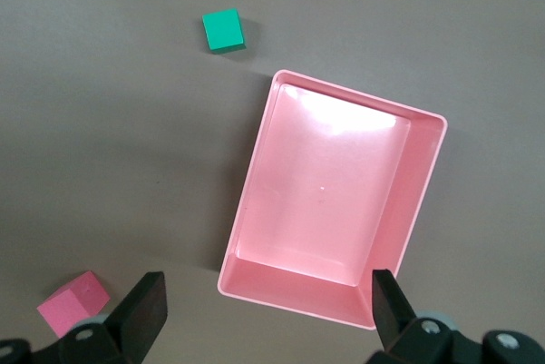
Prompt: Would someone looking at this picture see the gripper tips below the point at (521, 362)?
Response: No.

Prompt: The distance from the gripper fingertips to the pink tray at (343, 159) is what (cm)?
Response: That's about 41.8 cm.

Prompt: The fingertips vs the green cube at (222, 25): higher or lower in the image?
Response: The fingertips are lower in the image.

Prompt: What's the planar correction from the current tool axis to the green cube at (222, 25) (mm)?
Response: To center the green cube at (222, 25) on the tool axis, the gripper moves 83 mm left and 191 mm up.

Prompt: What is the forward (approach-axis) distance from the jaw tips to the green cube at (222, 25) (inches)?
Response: Close to 13.8 in.

